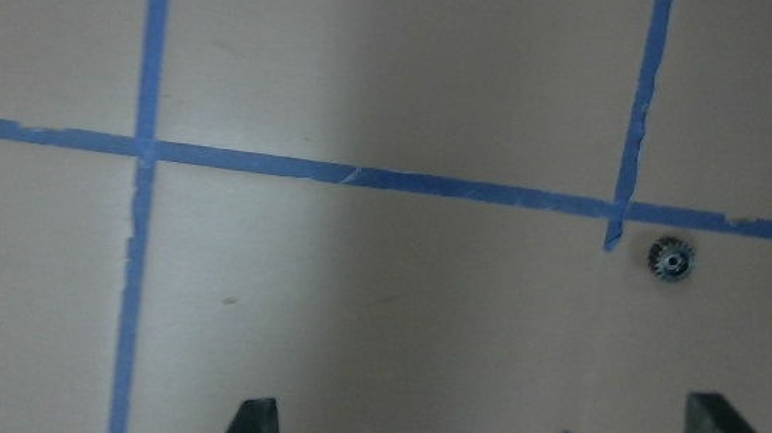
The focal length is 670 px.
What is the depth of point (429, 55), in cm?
32.8
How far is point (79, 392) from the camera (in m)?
0.351
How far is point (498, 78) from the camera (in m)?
0.330
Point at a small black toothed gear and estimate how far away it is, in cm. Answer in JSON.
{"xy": [672, 257], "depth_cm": 34.0}
